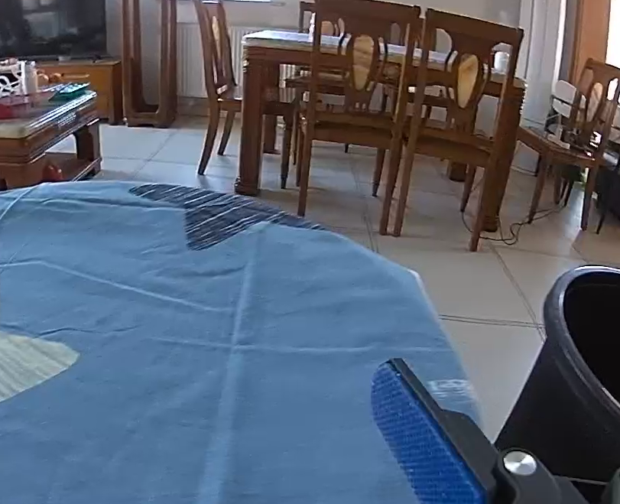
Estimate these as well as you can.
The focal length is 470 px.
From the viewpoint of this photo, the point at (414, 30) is 171.9 centimeters away.
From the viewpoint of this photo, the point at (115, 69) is 305.1 centimeters away.
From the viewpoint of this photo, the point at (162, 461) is 21.8 centimeters away.
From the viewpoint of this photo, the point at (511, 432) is 41.6 centimeters away.
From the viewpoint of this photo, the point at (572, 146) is 251.9 centimeters away.
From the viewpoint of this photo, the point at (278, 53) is 202.3 centimeters away.
